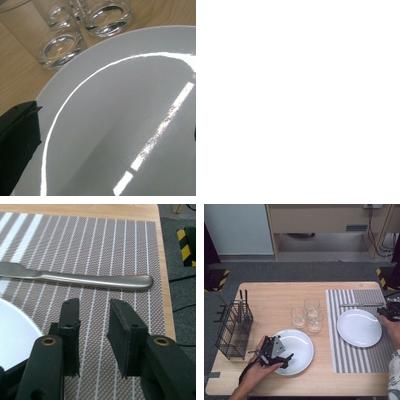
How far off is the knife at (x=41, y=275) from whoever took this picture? Approx. 17.5 cm
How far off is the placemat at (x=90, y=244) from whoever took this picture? Approx. 21.0 cm
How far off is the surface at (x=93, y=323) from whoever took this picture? Approx. 15.4 cm
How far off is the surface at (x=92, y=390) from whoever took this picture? Approx. 12.6 cm
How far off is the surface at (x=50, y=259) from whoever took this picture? Approx. 19.4 cm
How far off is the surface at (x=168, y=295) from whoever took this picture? Approx. 17.6 cm
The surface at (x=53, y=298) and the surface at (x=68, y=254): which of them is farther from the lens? The surface at (x=68, y=254)
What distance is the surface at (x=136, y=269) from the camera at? Approx. 19.2 cm
